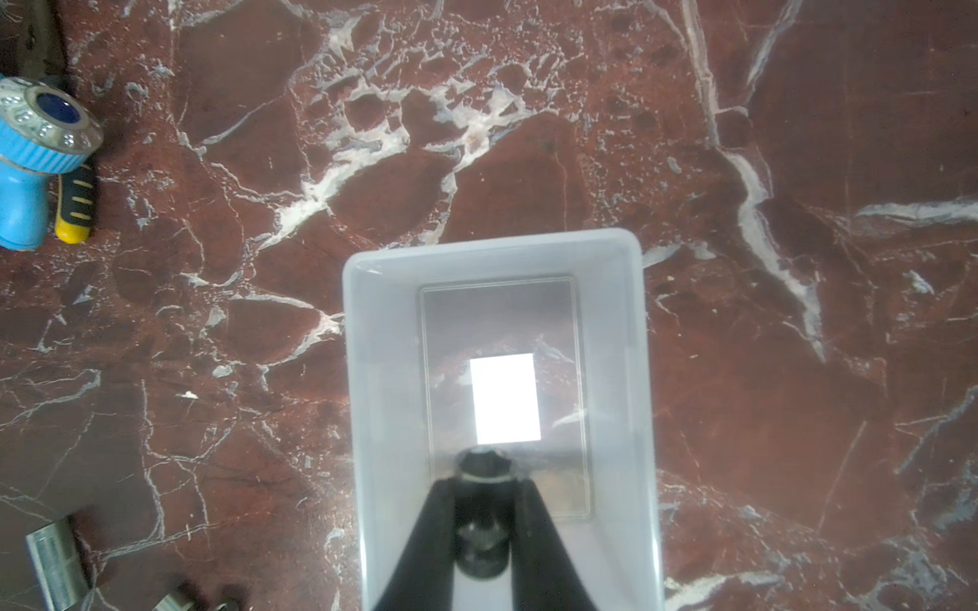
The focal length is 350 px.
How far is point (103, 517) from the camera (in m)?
0.220
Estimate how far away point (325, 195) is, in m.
0.207
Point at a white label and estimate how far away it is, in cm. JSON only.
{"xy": [506, 398], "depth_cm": 19.5}
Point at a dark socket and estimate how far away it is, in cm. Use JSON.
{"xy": [480, 534], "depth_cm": 7.2}
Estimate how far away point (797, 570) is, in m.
0.182
